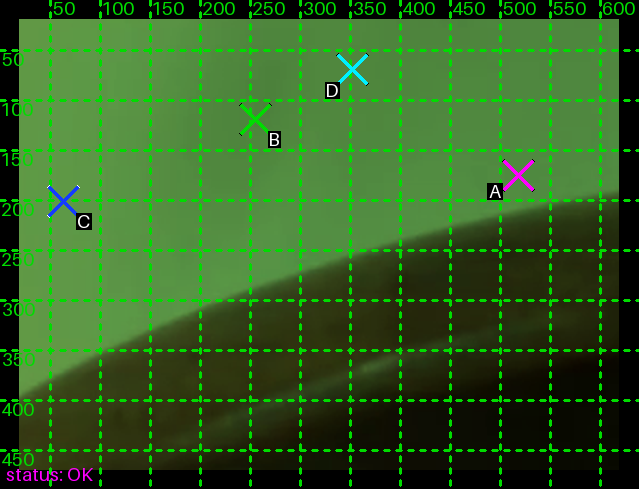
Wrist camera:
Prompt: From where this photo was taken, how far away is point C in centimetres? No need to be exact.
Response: 30

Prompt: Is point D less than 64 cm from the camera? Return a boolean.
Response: true

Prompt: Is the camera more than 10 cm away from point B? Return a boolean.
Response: true

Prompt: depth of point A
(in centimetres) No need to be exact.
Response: 30

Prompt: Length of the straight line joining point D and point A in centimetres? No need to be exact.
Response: 5

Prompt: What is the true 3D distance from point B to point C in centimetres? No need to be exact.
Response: 5

